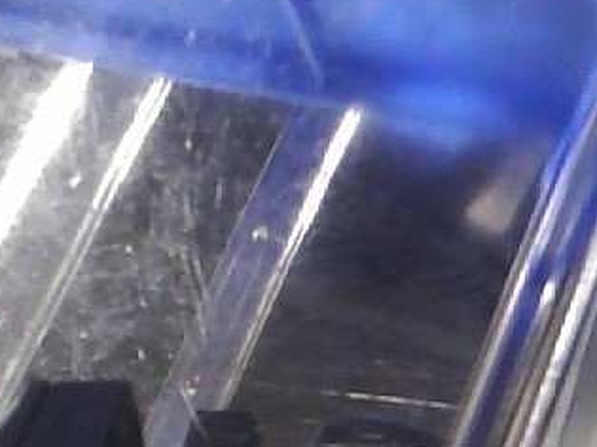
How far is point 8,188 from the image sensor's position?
0.284m

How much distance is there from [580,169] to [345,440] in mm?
93

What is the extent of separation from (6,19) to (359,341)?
14.9cm

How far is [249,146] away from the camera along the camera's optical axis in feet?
0.912

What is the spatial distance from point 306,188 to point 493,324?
0.218ft

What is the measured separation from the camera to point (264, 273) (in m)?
0.264

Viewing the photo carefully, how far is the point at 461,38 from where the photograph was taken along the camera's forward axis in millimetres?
243

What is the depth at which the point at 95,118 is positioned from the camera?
0.287 metres

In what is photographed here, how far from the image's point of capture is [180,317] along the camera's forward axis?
0.875 feet

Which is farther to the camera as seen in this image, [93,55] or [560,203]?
[93,55]

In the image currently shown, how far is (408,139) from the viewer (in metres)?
0.272

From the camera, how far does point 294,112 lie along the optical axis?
279mm

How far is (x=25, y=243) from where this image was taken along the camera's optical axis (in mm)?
280

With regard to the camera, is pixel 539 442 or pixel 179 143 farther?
pixel 179 143

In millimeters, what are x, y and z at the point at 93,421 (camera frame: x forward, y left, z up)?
(108, 23, -22)

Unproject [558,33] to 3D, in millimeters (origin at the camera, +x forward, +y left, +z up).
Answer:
(227, -64, 47)

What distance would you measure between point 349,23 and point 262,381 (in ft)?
0.328

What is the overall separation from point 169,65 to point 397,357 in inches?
4.47

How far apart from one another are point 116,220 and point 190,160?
2.8 cm

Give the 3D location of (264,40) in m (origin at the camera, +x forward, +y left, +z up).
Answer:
(0.273, 0.010, 0.054)
